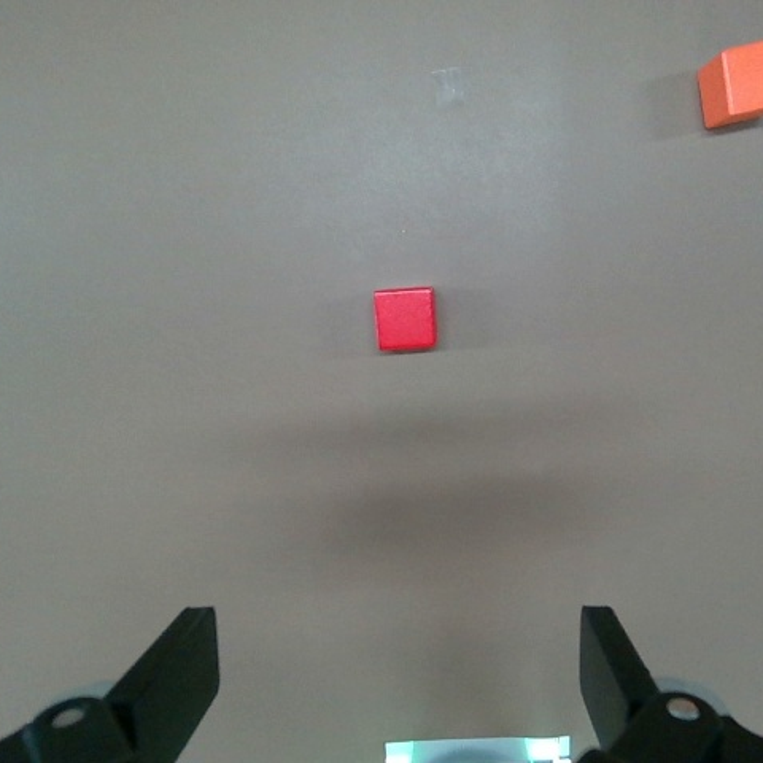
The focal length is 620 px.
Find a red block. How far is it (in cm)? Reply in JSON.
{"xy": [406, 318], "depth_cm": 51.1}
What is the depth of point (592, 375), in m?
0.57
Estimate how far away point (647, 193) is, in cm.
53.7
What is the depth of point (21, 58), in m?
0.52
